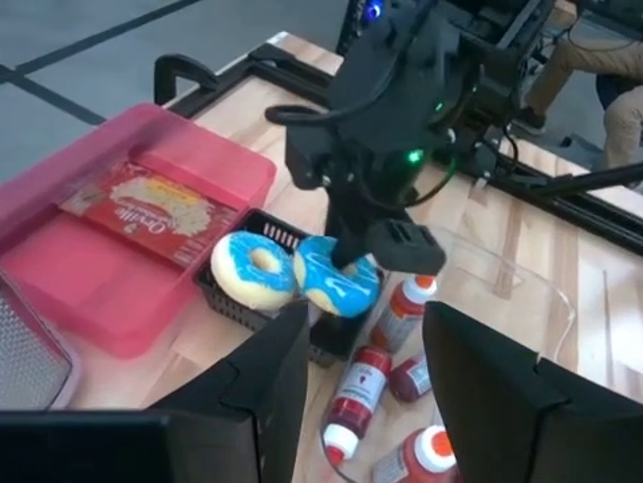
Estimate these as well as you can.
the spot at (498,314) depth estimate	20.5 inches.
depth at the spot at (97,219)	17.7 inches.
d_depth(the black basket at (224,305), the spot at (445,47))	6.0 inches.
3D dist the spot at (97,219) to the flat red packet at (149,203)	2.2 inches.
which farther the spot at (482,432) or the flat red packet at (149,203)	The flat red packet at (149,203).
distance the black basket at (224,305) to the spot at (498,314)	12.9 inches.
est. distance the spot at (560,293) to the spot at (445,47)	17.5 inches.
